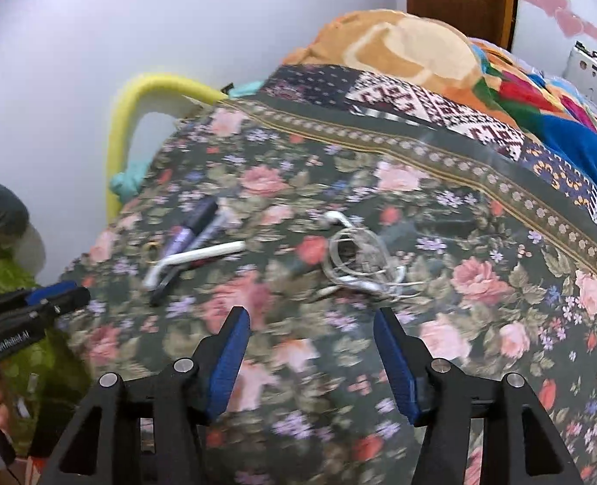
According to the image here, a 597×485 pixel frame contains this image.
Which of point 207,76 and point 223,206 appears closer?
point 223,206

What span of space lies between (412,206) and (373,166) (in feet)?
0.227

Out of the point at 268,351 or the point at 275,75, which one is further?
the point at 275,75

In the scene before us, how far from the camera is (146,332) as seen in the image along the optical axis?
0.676 feet

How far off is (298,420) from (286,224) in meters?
0.179

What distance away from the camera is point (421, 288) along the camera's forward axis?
8.50 inches

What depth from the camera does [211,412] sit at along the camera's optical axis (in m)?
0.063

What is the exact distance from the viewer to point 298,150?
0.343m

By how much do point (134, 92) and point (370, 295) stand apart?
90.6cm

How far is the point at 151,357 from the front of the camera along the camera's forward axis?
0.186m

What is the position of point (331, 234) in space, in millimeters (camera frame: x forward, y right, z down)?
(238, 29, -7)

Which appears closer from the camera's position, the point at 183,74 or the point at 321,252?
the point at 321,252

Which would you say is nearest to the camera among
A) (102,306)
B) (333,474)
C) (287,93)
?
(333,474)

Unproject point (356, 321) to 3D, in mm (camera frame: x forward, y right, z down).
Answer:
(211, 48, 66)

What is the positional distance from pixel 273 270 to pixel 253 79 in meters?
1.177

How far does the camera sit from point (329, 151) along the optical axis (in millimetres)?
330

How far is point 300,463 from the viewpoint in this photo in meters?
0.151

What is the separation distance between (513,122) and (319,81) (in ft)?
0.994

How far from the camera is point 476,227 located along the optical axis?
229mm

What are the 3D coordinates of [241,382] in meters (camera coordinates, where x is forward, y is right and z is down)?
(0.200, -0.049, 0.117)

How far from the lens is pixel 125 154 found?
0.745 meters

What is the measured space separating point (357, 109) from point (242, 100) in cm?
19.0

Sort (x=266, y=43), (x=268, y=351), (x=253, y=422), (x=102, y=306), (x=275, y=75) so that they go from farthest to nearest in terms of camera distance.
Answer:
(x=266, y=43)
(x=275, y=75)
(x=102, y=306)
(x=268, y=351)
(x=253, y=422)
